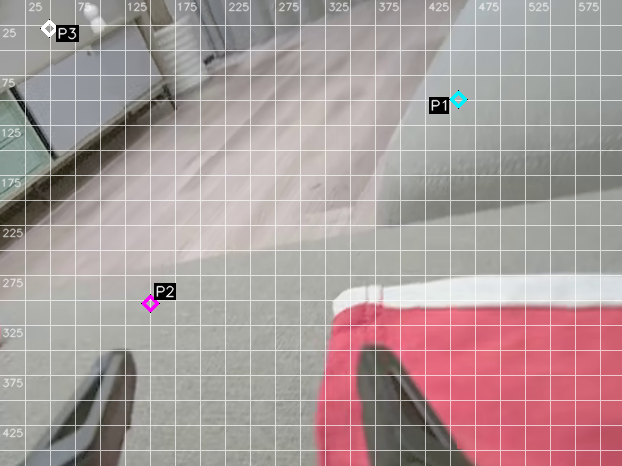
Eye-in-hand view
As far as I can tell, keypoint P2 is 39 centimeters from the camera.
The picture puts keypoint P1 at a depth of 59 centimeters.
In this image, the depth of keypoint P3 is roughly 283 centimeters.
